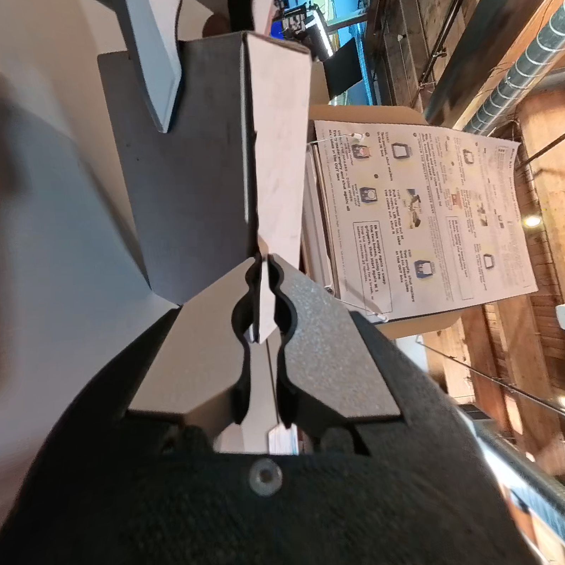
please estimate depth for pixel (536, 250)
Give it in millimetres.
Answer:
3774 mm from the camera.
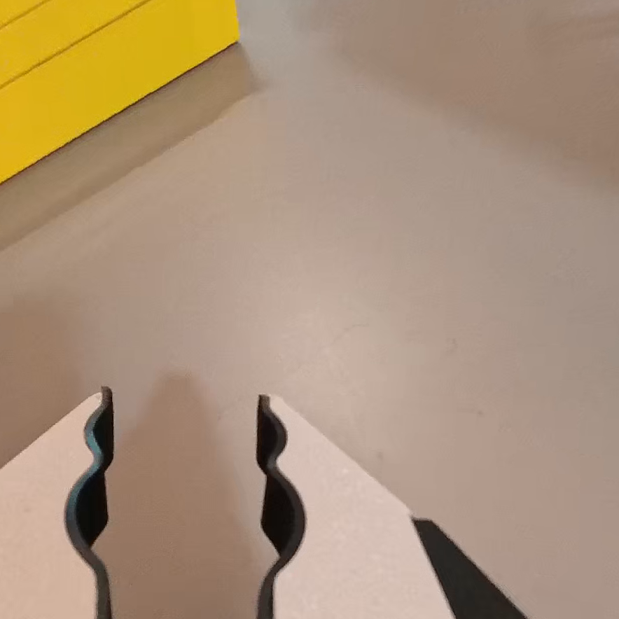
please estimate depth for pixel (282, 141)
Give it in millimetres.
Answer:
348 mm from the camera.
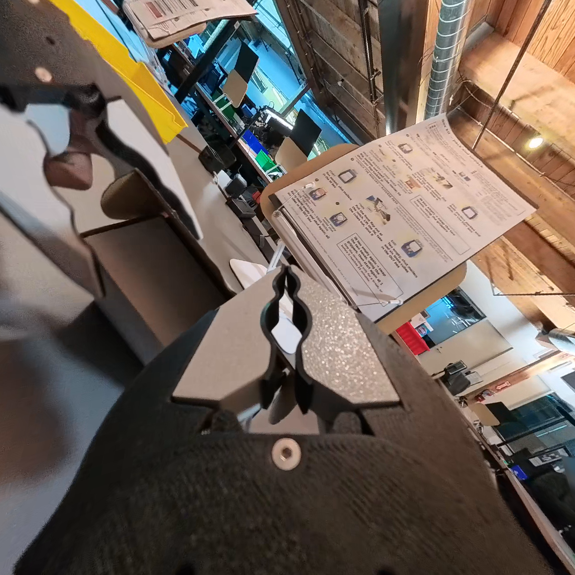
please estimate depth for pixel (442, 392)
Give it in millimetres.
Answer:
66 mm from the camera.
